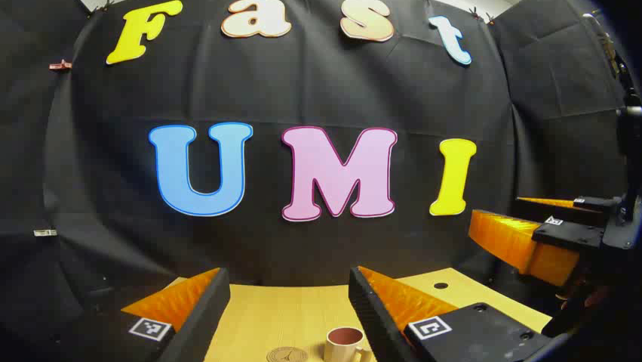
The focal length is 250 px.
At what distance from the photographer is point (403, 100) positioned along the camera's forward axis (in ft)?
2.38

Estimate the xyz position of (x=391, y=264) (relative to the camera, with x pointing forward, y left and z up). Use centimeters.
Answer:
(81.9, -26.5, -34.7)

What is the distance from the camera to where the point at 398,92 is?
72.0 centimetres

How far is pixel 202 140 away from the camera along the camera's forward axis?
642 mm

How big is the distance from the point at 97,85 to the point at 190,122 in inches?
18.83

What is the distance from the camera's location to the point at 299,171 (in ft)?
2.31

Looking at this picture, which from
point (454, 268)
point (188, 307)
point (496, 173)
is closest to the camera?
point (188, 307)

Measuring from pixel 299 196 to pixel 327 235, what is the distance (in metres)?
0.17

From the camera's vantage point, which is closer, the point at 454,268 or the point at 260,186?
the point at 260,186

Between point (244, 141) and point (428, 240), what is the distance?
75.0 cm

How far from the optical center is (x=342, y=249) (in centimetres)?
77.8

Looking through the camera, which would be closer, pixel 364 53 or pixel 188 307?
pixel 188 307

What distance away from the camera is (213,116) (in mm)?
641

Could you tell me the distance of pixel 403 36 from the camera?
0.71 m

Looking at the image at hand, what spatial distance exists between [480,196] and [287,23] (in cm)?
101.2

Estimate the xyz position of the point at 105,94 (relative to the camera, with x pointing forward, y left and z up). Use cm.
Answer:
(54.7, 75.4, 34.1)

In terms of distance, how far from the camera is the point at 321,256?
775mm

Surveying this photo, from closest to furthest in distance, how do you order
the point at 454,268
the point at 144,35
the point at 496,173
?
the point at 144,35
the point at 496,173
the point at 454,268

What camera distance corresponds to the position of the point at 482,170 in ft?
2.59

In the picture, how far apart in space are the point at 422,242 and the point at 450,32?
3.110 ft

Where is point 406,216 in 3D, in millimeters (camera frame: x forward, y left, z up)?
(781, -292, -139)

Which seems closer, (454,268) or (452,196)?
(452,196)

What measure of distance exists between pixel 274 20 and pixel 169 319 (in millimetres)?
889
